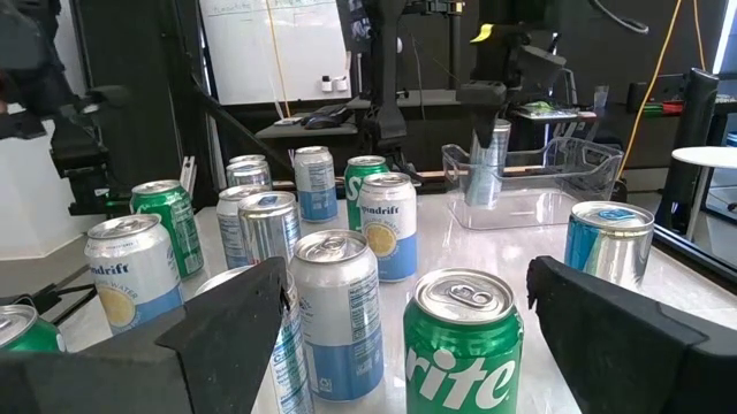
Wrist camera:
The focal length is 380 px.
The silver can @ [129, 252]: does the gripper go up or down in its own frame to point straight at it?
down
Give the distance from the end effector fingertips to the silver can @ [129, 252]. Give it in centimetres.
30.0
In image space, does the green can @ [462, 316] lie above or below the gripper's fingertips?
below
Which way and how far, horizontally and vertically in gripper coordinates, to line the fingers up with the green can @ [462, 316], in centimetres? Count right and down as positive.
+3.1, +5.9
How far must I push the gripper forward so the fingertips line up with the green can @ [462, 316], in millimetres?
58
